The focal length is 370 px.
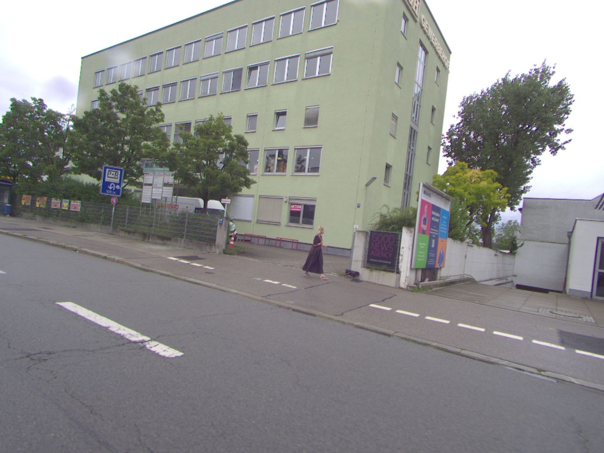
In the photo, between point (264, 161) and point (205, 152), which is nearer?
point (205, 152)

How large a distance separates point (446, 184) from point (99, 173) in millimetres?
19501

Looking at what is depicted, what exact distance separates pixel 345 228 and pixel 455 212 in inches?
321

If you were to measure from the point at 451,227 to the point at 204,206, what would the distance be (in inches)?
526

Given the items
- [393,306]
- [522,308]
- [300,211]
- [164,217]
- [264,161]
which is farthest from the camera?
[264,161]

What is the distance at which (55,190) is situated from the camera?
2587 cm

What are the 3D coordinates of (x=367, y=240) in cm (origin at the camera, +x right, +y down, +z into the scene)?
(229, 48, 1299)

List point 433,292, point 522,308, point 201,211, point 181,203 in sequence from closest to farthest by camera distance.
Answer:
point 522,308 → point 433,292 → point 201,211 → point 181,203

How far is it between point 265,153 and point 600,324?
74.1 ft

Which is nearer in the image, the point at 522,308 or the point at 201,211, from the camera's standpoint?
the point at 522,308

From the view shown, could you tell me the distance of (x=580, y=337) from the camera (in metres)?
7.92

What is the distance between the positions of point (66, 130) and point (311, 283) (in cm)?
2519

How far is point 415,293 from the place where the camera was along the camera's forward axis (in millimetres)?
11406

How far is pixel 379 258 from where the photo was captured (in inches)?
495

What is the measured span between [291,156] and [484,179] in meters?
12.6

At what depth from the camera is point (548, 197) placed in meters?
40.3

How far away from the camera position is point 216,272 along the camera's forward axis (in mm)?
12260

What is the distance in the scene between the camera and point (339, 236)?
23702mm

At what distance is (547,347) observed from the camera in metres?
7.06

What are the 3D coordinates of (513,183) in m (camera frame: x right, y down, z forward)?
(17.77, -3.48, 31.46)

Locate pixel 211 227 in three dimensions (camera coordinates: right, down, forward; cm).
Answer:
(-431, 2, 1782)

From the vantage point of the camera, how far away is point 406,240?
12.0 m

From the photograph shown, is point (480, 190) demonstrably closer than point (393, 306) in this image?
No
